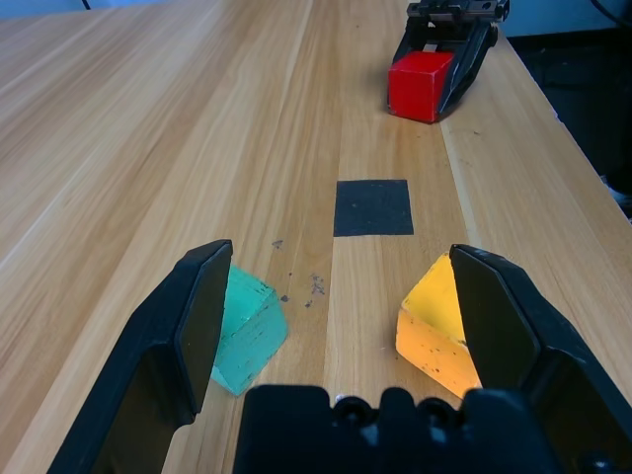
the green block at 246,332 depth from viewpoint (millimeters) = 164
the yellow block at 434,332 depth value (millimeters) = 148
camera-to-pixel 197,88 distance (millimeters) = 422
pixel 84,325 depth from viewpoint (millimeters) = 216
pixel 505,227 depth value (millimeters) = 231
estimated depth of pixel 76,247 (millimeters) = 263
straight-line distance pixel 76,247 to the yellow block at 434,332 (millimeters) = 241
